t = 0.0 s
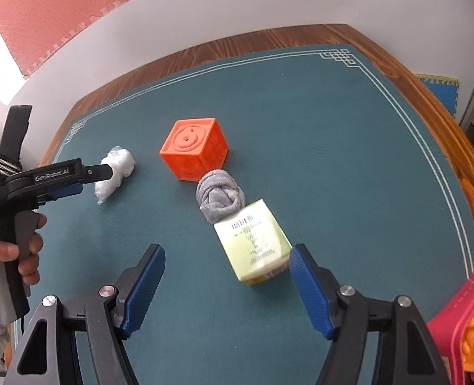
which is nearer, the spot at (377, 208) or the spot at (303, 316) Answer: the spot at (303, 316)
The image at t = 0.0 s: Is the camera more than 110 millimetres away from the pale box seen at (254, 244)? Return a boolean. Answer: true
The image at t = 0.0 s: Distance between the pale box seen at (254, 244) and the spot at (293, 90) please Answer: 260 millimetres
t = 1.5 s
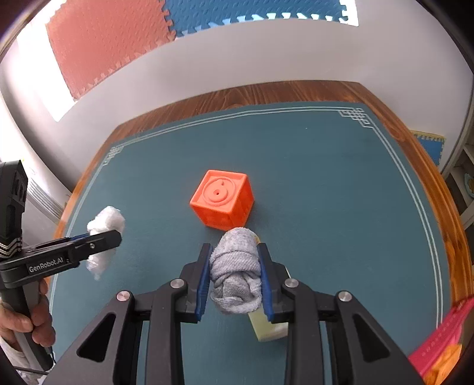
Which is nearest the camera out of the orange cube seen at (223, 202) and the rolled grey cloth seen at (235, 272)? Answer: the rolled grey cloth
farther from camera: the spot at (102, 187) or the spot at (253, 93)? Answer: the spot at (253, 93)
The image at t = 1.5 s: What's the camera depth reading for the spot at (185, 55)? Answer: 432 millimetres
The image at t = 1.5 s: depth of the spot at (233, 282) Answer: 92 millimetres
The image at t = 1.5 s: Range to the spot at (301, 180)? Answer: 246 millimetres
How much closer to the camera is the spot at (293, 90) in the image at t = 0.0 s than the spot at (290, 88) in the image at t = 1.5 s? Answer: 125 millimetres
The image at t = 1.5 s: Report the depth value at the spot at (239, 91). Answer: 483 millimetres
